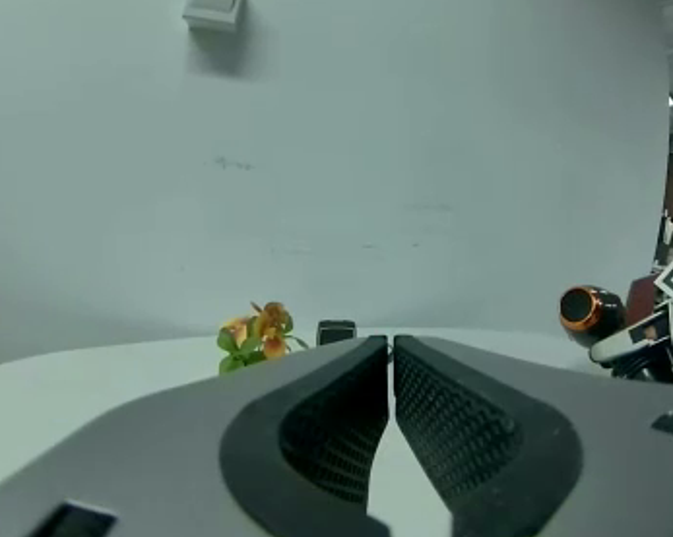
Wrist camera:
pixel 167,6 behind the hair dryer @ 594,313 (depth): 59 mm
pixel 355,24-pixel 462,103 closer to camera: pixel 355,24
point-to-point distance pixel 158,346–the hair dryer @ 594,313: 679 mm
